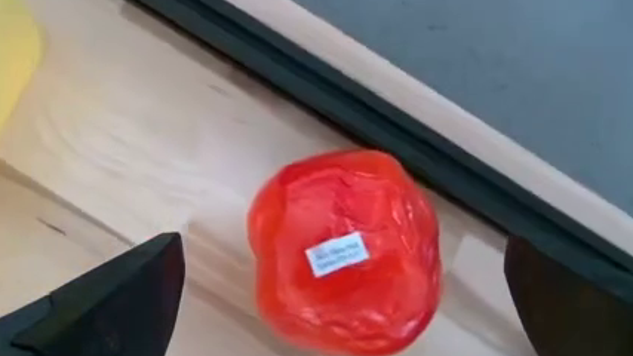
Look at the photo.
[INFO] depth to the dark frame rail @ (443,140): 223 mm
[INFO] depth to point (64,58): 225 mm
[INFO] depth to point (334,310): 172 mm
[INFO] depth to point (95,61): 226 mm
[INFO] depth to point (451,68): 1153 mm
[INFO] depth to point (97,297): 72 mm
[INFO] point (580,116) distance to camera: 1173 mm
[INFO] point (451,68) to the dark frame rail @ (443,140) dist: 996 mm
